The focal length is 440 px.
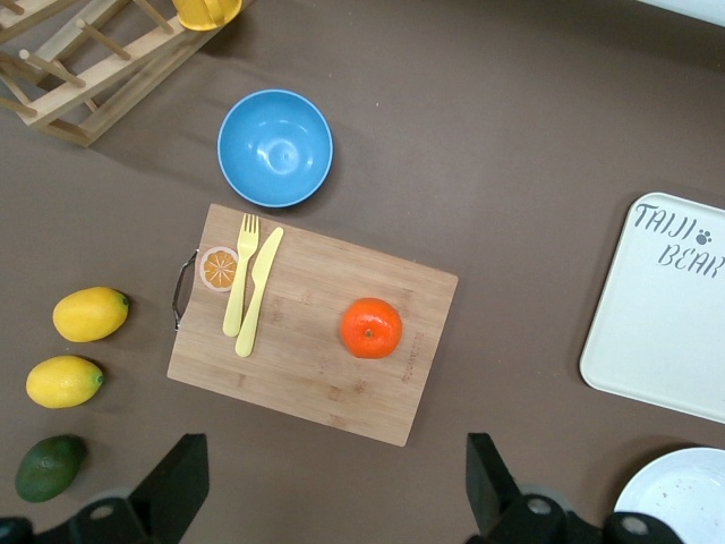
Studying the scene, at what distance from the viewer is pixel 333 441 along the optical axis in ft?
1.939

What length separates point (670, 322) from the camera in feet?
1.873

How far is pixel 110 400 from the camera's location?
0.589m

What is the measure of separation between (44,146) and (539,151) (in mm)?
638

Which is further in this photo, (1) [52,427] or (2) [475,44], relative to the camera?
(1) [52,427]

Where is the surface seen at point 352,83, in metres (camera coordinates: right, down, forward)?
(-0.017, -0.245, 0.554)

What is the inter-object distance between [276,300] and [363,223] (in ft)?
0.488

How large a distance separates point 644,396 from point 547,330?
157mm

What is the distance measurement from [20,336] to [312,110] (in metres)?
0.490

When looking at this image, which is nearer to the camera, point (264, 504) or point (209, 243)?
point (209, 243)

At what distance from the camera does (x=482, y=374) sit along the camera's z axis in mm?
583

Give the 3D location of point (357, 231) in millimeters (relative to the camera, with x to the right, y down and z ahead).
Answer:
(-11, -58, 570)

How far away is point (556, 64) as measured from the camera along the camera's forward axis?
549 millimetres

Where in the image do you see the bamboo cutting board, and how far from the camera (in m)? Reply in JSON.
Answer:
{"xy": [330, 375], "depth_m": 0.572}

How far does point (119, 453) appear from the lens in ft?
1.952

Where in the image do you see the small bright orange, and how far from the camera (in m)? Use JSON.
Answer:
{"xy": [370, 326], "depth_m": 0.508}

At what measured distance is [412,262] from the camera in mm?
571

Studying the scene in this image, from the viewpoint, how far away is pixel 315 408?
57.6 cm

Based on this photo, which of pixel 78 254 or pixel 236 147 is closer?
pixel 236 147
